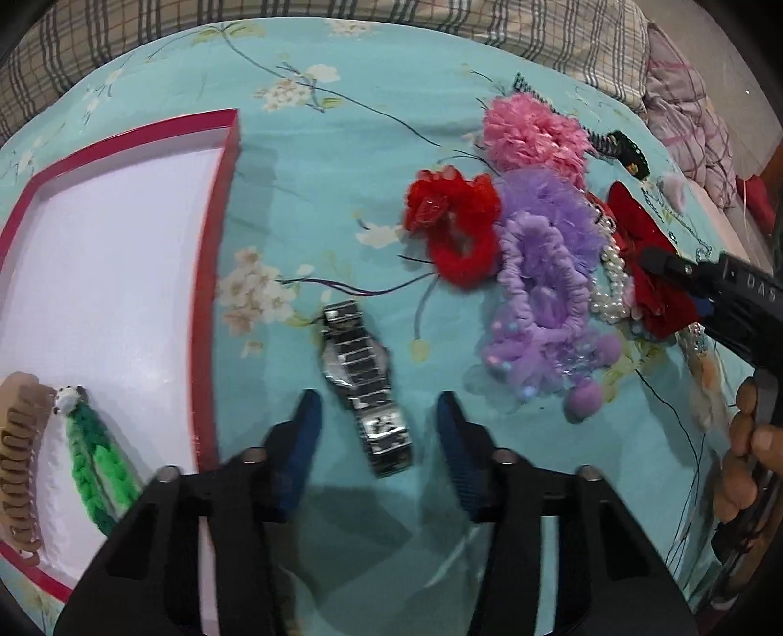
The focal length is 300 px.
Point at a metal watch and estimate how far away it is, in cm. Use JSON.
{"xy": [365, 379], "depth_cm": 11.8}
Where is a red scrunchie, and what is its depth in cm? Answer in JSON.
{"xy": [455, 230], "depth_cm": 13.7}
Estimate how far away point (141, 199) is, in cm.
12.8
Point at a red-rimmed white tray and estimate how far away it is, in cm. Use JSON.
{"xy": [211, 274], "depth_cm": 11.7}
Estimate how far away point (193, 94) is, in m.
0.152
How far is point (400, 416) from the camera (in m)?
0.110
